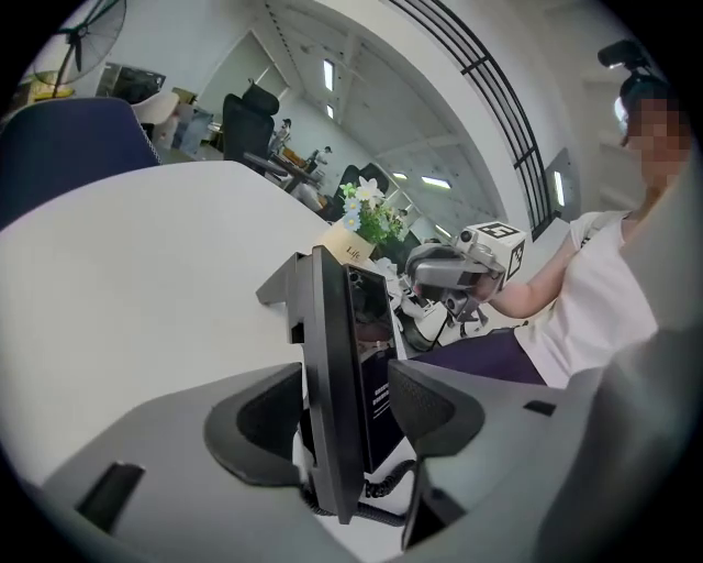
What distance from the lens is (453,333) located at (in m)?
2.198

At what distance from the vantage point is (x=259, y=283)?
196mm

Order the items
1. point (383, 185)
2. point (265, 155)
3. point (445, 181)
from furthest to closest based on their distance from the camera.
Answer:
point (445, 181), point (383, 185), point (265, 155)

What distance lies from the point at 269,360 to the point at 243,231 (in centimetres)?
20.1

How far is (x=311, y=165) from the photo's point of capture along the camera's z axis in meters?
4.205

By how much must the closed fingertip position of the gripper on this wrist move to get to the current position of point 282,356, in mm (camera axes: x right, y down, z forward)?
(-73, 24, 44)

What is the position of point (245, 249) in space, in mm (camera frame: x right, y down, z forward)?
(-146, -46, 215)

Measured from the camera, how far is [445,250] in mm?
240

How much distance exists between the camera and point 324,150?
413.8cm

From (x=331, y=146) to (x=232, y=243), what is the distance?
5579mm

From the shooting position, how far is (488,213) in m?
2.295

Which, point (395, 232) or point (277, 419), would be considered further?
point (395, 232)

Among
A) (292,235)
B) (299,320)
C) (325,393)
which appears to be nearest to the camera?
(325,393)

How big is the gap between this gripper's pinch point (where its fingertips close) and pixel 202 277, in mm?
174

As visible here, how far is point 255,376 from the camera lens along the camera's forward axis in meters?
0.069

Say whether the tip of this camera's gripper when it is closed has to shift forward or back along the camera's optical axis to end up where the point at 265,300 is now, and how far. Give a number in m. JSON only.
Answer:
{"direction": "forward", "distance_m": 0.052}

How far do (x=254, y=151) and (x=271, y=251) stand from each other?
1.157 meters

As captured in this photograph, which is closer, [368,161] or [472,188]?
[472,188]

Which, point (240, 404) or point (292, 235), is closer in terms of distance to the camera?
point (240, 404)

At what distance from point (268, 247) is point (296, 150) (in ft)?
18.227

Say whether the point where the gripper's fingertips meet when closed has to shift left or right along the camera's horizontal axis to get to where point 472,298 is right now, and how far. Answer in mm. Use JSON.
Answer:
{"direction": "right", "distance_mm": 197}

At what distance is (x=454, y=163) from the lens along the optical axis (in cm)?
212.3

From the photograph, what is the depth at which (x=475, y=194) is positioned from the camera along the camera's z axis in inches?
88.65

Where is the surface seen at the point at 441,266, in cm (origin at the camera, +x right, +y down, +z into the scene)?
(12.6, -1.9, 20.4)

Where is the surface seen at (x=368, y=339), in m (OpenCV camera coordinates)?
(0.018, 0.050, 0.137)

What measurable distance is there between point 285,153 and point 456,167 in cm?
446.5

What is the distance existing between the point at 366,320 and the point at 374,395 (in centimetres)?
6.6
